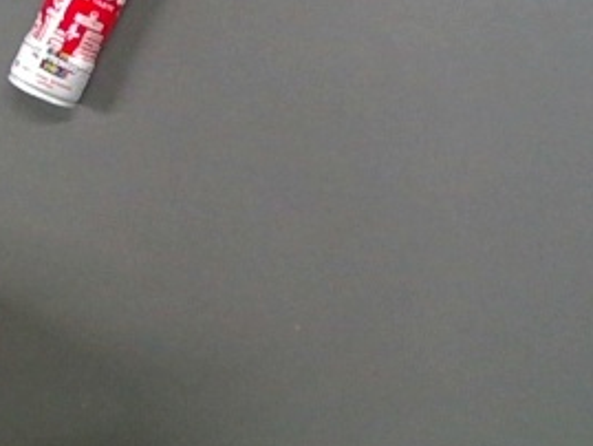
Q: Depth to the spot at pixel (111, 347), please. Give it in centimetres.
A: about 65.2 cm
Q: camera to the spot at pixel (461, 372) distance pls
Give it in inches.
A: about 25.8 in
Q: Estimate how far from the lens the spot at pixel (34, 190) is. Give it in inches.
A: about 24.9 in
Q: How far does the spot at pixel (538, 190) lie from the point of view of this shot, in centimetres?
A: about 63.4 cm
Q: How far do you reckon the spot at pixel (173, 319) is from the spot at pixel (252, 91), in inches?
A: about 7.2 in
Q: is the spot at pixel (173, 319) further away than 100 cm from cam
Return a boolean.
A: false
